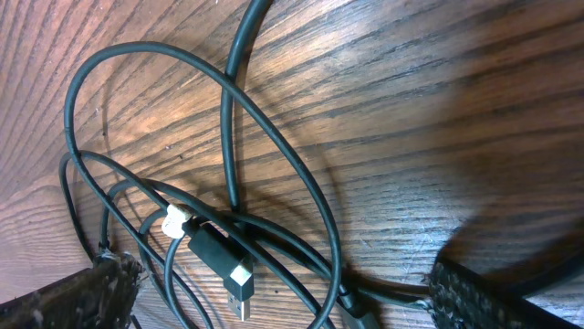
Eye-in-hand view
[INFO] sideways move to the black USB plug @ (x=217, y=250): Left 3 cm.
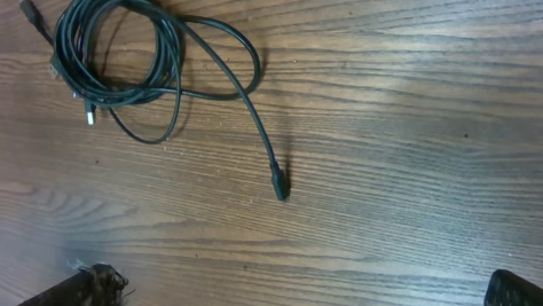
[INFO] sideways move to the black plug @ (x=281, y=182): Left 2 cm.
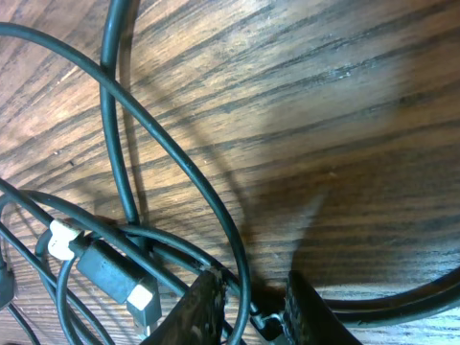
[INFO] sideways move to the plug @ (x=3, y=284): Left 15 cm.
